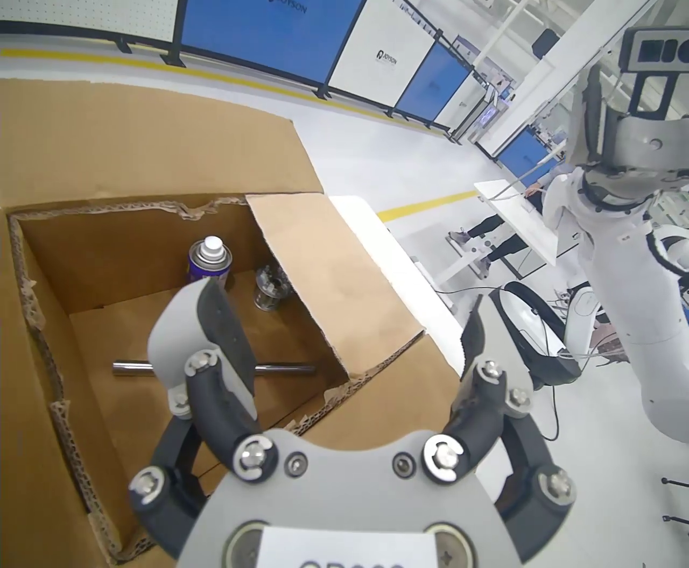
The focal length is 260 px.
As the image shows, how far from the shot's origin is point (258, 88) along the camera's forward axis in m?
2.092

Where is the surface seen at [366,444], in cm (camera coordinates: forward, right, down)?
(19.6, 1.2, 12.4)

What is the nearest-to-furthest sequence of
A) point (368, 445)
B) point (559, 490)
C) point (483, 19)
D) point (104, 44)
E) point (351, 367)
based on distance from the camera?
point (559, 490) → point (368, 445) → point (351, 367) → point (104, 44) → point (483, 19)

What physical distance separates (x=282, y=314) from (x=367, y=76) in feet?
11.320

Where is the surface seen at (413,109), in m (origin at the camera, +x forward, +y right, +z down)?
(3.836, 0.943, -2.652)

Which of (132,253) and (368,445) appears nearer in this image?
(368,445)

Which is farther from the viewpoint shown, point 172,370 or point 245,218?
point 245,218

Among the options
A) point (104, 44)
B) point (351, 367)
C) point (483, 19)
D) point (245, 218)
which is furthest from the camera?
point (483, 19)

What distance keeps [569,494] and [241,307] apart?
0.377 m

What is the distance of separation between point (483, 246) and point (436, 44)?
10.274 feet

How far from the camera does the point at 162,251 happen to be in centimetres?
27.0

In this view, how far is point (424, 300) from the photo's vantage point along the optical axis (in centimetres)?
62.6

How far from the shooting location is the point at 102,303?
0.277 metres

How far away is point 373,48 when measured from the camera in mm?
2567

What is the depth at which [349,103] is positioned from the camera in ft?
9.993

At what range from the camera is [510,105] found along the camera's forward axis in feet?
17.882

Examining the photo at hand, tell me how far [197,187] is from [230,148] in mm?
69

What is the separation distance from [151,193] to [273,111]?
2297 mm

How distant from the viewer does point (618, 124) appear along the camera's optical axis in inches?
6.51

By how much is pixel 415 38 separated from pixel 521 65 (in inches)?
193.29

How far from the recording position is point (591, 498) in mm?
1450

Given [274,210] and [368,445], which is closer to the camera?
[368,445]

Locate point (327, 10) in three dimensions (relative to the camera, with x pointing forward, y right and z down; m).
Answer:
(1.992, -0.200, -2.275)
